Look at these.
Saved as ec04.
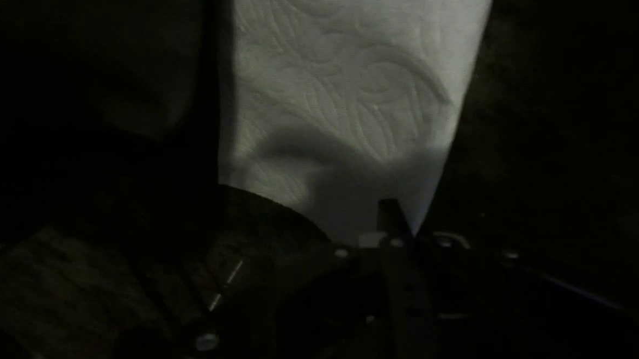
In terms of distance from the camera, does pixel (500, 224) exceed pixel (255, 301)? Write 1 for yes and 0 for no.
1
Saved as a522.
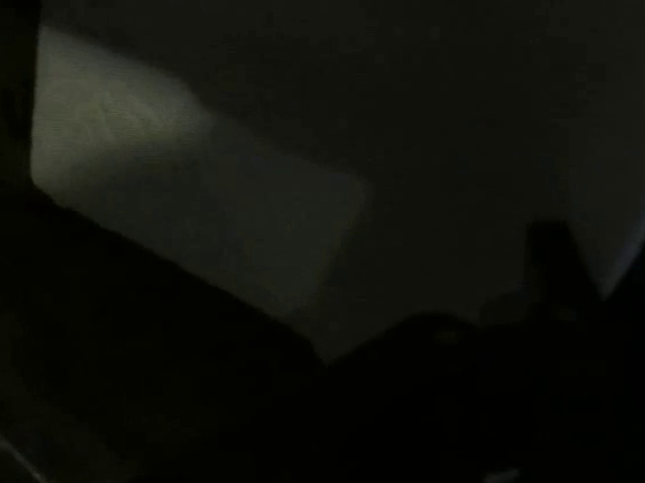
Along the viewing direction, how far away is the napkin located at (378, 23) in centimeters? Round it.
Its depth is about 17 cm.
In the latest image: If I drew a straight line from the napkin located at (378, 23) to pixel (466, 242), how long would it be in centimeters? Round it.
~5 cm
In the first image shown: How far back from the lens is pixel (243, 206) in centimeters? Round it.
Depth: 27 cm.
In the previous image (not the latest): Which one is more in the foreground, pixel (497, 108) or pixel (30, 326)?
Looks like pixel (497, 108).
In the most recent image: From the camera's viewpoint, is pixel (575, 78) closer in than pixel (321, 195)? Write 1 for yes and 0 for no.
1
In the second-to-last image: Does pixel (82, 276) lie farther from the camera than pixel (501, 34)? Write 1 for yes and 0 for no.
1
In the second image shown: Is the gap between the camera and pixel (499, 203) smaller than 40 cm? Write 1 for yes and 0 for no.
1
